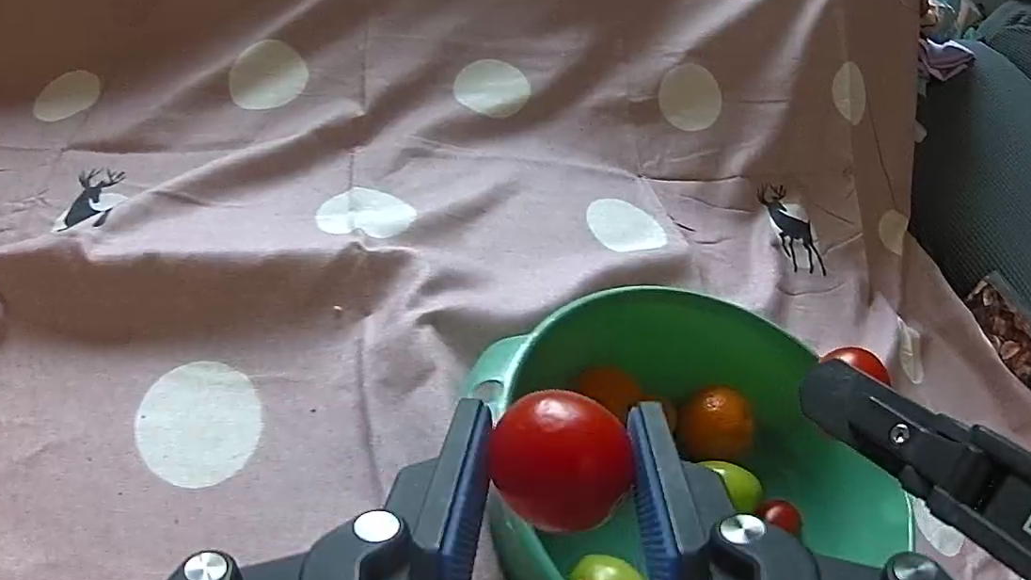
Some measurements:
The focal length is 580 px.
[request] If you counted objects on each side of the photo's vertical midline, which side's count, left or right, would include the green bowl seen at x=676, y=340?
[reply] right
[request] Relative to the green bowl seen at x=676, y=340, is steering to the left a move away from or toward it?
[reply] away from
